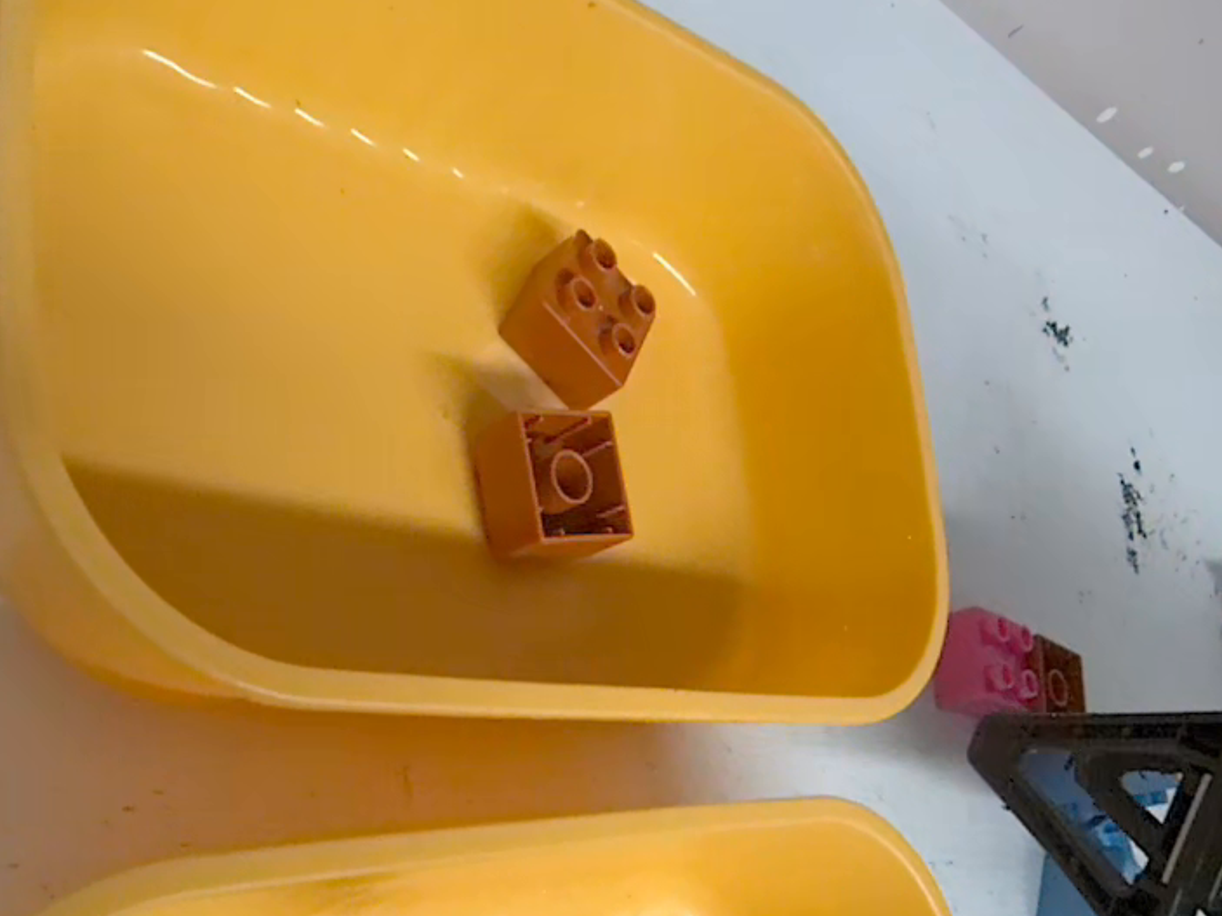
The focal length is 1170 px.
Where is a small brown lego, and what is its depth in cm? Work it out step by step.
Position in the image: (581, 320)
Edges: (532, 266), (631, 371)
Span in pixels = √((631 − 532)² + (371 − 266)²) = 144 px
Actual span ≈ 3.6 cm
Distance = focal length × actual span / span in pixels = 1170 × 3.6 / 144 = 29.2 cm
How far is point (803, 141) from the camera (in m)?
0.33
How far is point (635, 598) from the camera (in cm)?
32.8
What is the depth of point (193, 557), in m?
0.25
